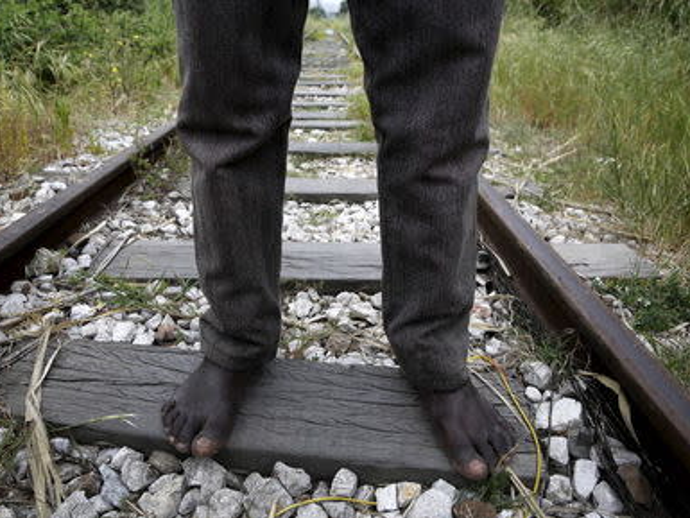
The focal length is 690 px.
[INFO] real distance the spot at (x=251, y=52) to the weathered wooden plank at (x=337, y=262): 3 ft.
[INFO] lens-to-weathered wooden plank at (x=337, y=262) distance: 7 ft.
[INFO] the spot at (x=251, y=52) range from camera: 4 ft.
[INFO] distant one of the spot at (x=524, y=327), the spot at (x=269, y=99): The spot at (x=524, y=327).
[INFO] the spot at (x=115, y=452) z-depth: 5 ft.
